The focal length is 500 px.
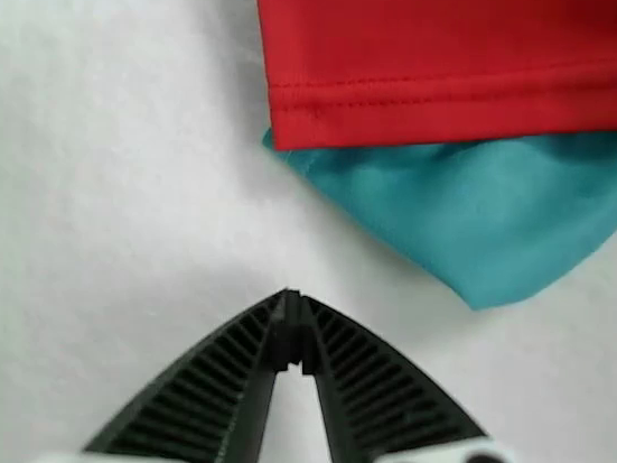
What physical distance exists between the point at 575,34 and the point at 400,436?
0.14 metres

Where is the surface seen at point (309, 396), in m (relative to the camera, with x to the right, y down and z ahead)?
(0.000, 0.057, 0.176)

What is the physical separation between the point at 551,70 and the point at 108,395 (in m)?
0.18

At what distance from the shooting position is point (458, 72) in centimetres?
16.2

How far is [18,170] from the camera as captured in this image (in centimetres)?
18.1

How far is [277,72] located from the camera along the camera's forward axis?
6.42 inches

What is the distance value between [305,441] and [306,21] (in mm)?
139

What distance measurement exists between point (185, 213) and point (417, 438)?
0.392 ft

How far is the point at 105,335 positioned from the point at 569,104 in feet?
0.57

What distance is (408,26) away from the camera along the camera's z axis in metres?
0.16

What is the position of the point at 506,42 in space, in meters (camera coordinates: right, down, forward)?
(0.064, -0.061, 0.162)

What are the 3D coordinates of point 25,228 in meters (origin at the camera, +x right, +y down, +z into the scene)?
(-0.098, -0.001, 0.180)

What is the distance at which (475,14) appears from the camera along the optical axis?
0.16 m

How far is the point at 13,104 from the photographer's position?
18.3cm

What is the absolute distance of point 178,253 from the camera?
178 mm

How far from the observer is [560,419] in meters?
0.17

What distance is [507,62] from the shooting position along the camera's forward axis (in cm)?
16.1

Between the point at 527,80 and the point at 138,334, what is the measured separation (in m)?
0.15
